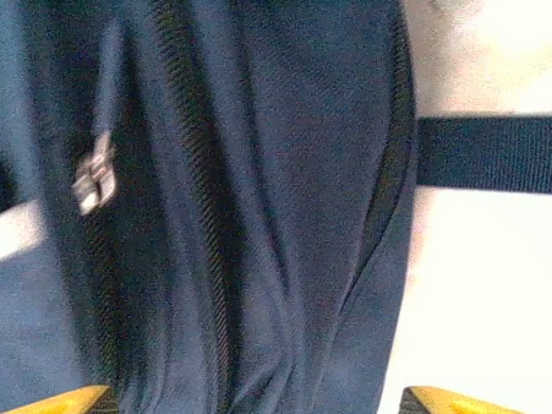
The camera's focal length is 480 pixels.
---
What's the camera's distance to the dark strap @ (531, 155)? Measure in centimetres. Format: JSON {"estimate_cm": 15.3}
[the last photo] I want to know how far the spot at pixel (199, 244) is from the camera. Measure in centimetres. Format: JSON {"estimate_cm": 12.0}
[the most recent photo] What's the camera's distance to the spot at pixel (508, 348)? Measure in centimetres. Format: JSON {"estimate_cm": 16.7}
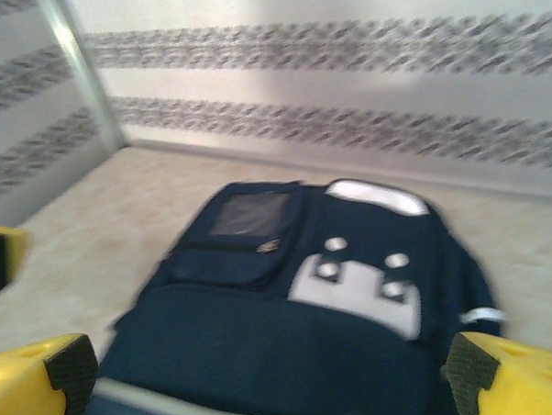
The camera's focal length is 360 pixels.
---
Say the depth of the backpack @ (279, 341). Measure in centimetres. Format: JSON {"estimate_cm": 28.0}
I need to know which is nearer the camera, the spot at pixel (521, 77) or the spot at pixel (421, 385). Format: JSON {"estimate": "spot at pixel (421, 385)"}
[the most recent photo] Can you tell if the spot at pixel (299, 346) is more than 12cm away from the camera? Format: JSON {"estimate": true}
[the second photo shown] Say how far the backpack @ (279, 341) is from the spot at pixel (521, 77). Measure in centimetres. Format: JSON {"estimate_cm": 46.0}
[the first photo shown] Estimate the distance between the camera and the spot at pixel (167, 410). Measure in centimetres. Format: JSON {"estimate_cm": 13.5}
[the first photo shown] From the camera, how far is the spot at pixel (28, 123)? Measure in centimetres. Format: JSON {"estimate_cm": 11.0}
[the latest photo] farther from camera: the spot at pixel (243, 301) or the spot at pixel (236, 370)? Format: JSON {"estimate": "spot at pixel (243, 301)"}
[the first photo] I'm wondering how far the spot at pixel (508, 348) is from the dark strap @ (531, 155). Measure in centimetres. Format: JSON {"estimate_cm": 6.6}
